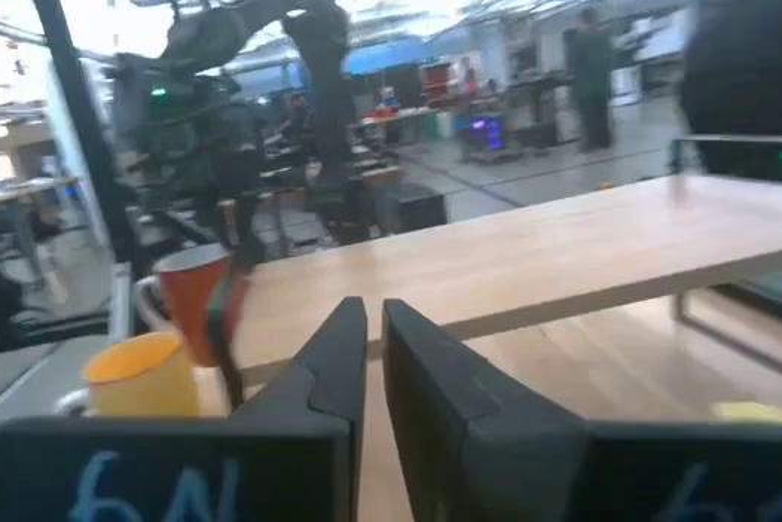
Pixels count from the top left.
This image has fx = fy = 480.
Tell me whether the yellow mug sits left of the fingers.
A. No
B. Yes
B
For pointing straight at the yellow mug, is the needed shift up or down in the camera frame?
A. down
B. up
A
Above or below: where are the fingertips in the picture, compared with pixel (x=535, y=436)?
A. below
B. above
B
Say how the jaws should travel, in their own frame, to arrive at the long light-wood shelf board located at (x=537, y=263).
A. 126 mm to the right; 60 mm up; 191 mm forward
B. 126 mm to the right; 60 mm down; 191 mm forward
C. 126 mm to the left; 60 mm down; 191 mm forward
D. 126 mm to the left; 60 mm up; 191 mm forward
B
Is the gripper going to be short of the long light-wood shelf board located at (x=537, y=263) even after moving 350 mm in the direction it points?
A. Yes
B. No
B
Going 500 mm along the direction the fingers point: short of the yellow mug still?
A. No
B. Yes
A
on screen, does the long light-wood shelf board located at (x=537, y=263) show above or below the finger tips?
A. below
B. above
B
